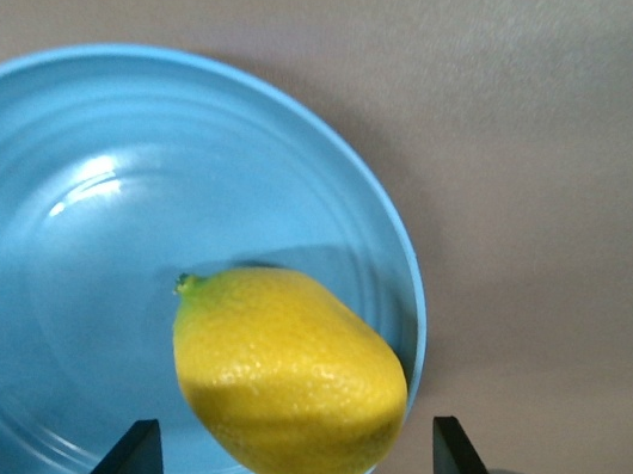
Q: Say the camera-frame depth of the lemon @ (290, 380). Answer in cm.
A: 12.7 centimetres
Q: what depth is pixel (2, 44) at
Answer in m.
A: 0.164 metres
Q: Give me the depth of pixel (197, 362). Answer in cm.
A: 13.4 centimetres
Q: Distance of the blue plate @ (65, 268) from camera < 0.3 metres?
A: yes
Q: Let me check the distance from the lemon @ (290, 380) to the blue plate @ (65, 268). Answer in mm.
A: 105 millimetres
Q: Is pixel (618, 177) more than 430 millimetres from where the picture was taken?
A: no
